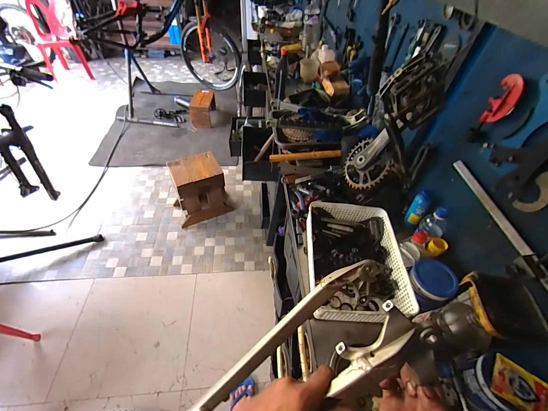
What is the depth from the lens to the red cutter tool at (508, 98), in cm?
55.6
